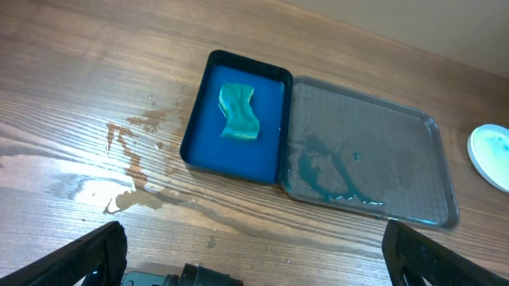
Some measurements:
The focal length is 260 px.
Operator: what's the side-to-side gap from the fingers to the green sponge at x=242, y=123
Robot: In the left-right direction, the green sponge at x=242, y=123 is displaced from the claw by 0.9 inches to the left.
Operator: Where does the smaller deep-blue tray at x=250, y=160 sit laterally compared with the fingertips?
Robot: The TCP must translate sideways to align with the smaller deep-blue tray at x=250, y=160, by 0.4 inches to the left.
Operator: Depth of the green sponge at x=242, y=123 from the viewer?
Robot: The distance between the lens and the green sponge at x=242, y=123 is 19.3 inches.
Operator: In gripper-forward terms, how far away is the smaller deep-blue tray at x=250, y=160 from the tips?
Robot: The gripper's remaining advance to be level with the smaller deep-blue tray at x=250, y=160 is 14.0 inches.
